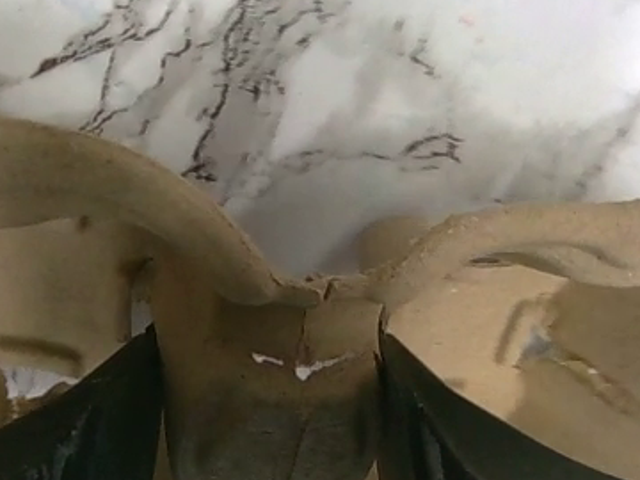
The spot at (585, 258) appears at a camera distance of 11.9 cm.
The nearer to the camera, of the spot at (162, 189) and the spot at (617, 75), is the spot at (162, 189).
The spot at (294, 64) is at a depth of 13.9 cm.
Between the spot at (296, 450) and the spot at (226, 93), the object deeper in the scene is the spot at (226, 93).
